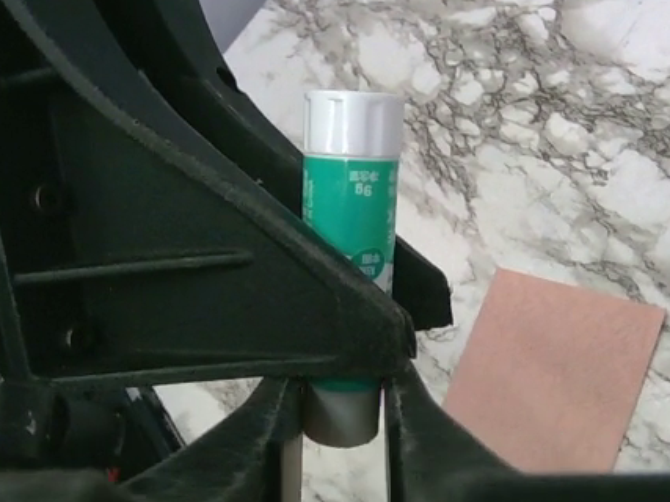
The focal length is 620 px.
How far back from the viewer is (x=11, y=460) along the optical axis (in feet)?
1.406

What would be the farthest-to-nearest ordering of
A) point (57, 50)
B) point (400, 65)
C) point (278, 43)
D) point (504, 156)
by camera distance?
point (278, 43) > point (400, 65) > point (504, 156) > point (57, 50)

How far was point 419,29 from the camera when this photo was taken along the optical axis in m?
0.531

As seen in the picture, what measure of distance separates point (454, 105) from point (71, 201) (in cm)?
38.8

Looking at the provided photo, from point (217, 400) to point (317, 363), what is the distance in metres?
0.404

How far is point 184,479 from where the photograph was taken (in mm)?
74

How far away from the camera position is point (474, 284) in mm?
412

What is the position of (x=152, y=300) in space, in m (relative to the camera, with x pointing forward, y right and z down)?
(0.132, -0.038, 0.011)

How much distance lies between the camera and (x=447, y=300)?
0.136 meters

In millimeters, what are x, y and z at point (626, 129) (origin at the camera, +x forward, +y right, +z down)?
(394, 191, -80)

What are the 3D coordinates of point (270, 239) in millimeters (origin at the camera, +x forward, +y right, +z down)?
(118, -12, -2)

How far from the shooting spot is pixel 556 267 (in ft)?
1.266

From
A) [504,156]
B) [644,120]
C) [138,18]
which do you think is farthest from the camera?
[504,156]

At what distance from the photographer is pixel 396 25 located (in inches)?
21.54

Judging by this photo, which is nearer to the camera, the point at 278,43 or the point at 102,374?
the point at 102,374

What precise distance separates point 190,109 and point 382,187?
5.6cm

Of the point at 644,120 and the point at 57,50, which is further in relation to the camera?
the point at 644,120

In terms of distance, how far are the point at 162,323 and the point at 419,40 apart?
0.452 meters

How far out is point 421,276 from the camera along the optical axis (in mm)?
136

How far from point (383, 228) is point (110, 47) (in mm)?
64

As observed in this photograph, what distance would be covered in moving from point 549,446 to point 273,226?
11.47 inches

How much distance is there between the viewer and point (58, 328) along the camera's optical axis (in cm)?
13.4

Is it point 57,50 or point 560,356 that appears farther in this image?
point 560,356
